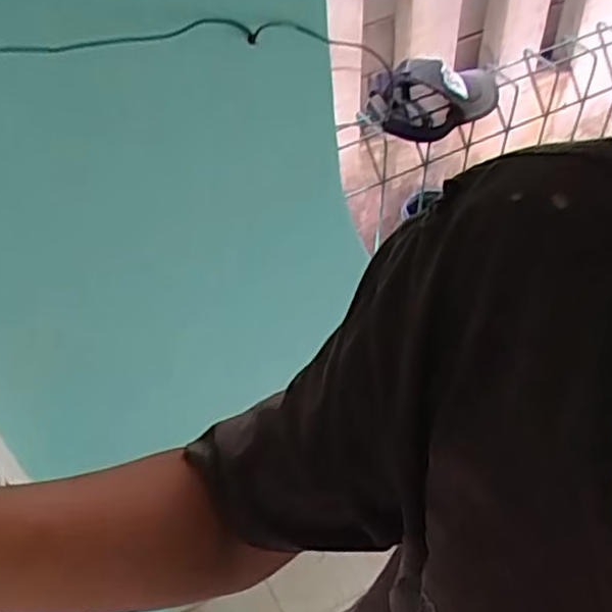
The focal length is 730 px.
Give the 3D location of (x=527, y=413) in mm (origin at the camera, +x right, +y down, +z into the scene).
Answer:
(78, 38, 253)

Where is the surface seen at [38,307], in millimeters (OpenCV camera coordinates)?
(-479, 3, 1312)

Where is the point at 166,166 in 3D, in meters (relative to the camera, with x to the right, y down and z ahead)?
(-0.223, -0.223, 1.178)

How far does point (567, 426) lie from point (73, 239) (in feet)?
3.669

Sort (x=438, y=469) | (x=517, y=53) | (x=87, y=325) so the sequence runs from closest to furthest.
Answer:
1. (x=438, y=469)
2. (x=87, y=325)
3. (x=517, y=53)

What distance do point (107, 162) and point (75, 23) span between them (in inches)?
8.33

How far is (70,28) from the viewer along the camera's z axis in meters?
1.120

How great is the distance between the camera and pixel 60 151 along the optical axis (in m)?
1.050

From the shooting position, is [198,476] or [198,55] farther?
[198,55]

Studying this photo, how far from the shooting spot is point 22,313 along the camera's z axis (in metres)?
1.306

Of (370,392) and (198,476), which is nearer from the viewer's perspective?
(370,392)

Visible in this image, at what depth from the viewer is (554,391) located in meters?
0.246

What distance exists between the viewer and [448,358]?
281mm

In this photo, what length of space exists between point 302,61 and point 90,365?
736 mm

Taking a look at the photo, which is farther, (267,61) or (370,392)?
(267,61)

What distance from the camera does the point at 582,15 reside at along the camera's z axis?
6.432 feet

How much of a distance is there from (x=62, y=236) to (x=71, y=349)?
0.277 metres

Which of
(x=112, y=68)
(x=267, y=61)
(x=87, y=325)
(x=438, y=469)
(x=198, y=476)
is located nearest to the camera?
(x=438, y=469)

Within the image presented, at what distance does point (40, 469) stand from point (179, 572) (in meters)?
1.181

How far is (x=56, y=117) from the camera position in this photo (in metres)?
0.981

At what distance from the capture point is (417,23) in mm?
1918

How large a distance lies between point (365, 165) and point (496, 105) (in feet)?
3.734

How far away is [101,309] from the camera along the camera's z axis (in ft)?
4.548
